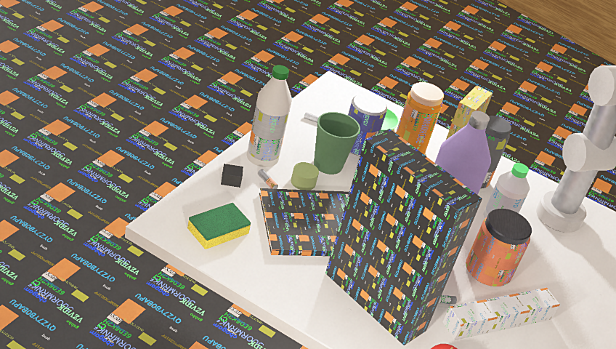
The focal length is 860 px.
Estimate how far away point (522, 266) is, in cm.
161.1
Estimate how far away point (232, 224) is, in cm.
150.3
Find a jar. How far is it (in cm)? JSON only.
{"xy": [420, 115], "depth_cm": 173.9}
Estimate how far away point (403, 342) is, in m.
1.398
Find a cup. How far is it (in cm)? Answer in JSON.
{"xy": [333, 146], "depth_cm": 165.7}
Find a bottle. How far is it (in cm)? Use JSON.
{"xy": [270, 120], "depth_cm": 161.9}
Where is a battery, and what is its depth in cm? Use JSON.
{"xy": [267, 179], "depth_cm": 164.1}
